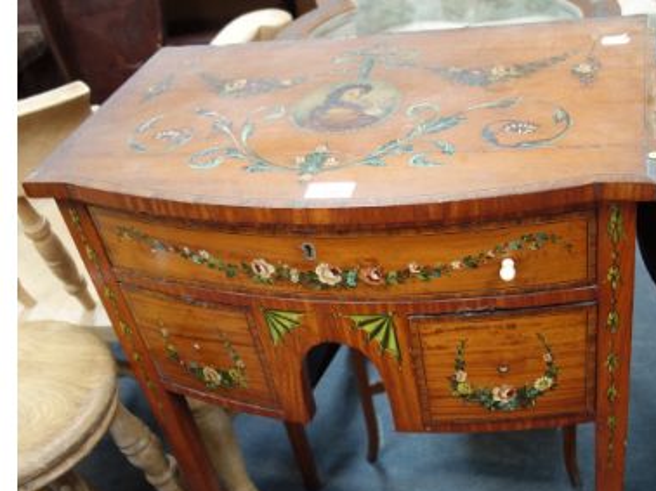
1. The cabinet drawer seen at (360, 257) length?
About 16.7 inches, I think.
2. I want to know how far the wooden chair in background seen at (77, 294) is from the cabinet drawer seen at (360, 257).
Around 24.3 inches, point to point.
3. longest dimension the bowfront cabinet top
22.8 inches end to end.
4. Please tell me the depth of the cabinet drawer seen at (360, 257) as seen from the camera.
Estimated at 42.1 inches.
